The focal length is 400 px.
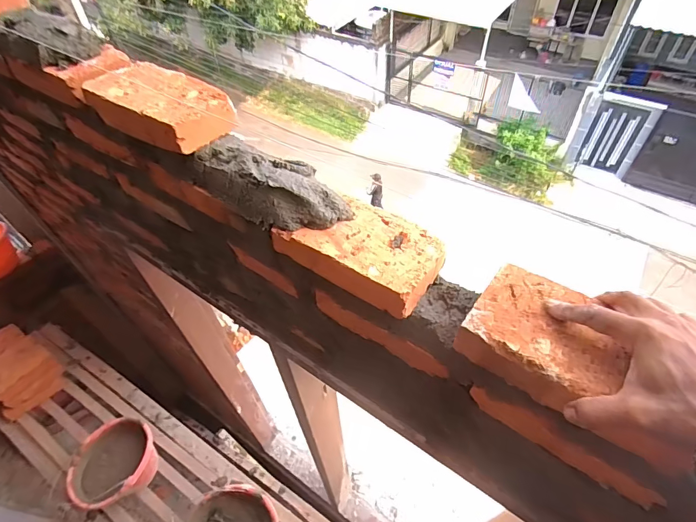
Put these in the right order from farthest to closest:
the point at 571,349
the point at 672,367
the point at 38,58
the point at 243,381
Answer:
the point at 243,381 > the point at 38,58 > the point at 571,349 > the point at 672,367

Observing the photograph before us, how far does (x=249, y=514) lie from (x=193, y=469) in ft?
1.113

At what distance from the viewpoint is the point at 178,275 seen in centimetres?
89.4

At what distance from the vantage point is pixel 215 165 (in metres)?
0.508

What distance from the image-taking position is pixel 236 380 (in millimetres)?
1961

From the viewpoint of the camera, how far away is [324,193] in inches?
18.86

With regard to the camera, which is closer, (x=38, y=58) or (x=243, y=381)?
(x=38, y=58)

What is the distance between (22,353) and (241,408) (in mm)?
995

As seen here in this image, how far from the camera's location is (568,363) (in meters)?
0.350

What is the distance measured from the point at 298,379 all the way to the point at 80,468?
90.4cm

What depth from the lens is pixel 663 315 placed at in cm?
32.6

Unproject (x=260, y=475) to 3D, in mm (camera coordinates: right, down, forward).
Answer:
(-415, 1013, 1911)

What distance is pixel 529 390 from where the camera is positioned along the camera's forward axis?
37.3 centimetres

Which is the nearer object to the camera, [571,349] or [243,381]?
[571,349]

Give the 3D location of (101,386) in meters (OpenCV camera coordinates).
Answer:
(-1.103, 0.559, 1.804)

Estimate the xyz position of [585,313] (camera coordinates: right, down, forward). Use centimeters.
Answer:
(20.5, 4.6, 34.8)

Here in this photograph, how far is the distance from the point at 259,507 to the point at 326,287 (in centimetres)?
107.4

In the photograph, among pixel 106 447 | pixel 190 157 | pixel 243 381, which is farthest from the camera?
pixel 243 381

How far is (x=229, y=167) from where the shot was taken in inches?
19.75

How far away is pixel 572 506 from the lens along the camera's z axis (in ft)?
1.734

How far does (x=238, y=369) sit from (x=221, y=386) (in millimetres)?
105

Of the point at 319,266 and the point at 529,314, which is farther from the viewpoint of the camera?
the point at 319,266

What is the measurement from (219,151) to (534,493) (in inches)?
24.61
